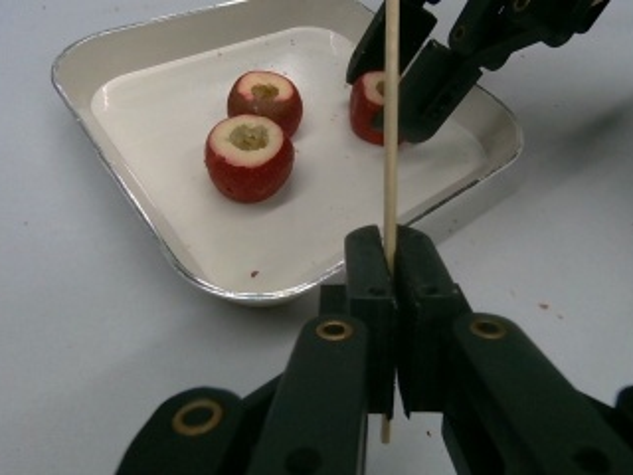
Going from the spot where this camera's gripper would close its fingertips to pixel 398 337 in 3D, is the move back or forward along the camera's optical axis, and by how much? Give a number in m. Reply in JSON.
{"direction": "back", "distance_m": 0.032}

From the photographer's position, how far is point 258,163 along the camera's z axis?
5.65 inches

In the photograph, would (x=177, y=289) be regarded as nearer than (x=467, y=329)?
No

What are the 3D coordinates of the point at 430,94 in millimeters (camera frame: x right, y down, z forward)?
(42, -52, 154)

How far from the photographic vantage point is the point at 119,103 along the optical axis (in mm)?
186

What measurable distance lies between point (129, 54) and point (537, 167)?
7.46 inches

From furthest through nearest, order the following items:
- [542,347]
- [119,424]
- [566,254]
[566,254], [542,347], [119,424]

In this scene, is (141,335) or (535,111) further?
(535,111)

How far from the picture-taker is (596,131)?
21.0 cm

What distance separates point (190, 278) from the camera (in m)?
0.119

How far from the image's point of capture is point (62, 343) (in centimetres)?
12.5

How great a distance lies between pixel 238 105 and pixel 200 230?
0.170 feet

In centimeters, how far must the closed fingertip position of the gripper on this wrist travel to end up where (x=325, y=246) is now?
3.9

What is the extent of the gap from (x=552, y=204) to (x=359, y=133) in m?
0.087

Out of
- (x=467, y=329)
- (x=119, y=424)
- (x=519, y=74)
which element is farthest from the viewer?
(x=519, y=74)

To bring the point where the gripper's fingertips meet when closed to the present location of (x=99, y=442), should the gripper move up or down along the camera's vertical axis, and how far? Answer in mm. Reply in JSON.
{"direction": "down", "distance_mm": 44}

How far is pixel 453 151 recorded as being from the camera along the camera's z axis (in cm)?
18.6

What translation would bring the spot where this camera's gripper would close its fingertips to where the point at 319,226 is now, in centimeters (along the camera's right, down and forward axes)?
(-1.4, -1.1, 4.2)

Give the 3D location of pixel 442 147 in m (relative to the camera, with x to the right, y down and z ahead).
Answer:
(0.056, -0.040, 0.187)

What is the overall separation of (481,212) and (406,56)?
3.05 inches

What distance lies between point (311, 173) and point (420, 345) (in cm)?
10.9

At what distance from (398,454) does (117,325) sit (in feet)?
0.289

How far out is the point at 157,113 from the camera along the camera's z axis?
18.3cm

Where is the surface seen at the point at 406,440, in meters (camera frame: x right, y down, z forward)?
(0.025, 0.055, 0.115)

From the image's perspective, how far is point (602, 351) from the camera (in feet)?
0.447

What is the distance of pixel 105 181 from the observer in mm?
162

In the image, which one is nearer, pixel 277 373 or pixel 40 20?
pixel 277 373
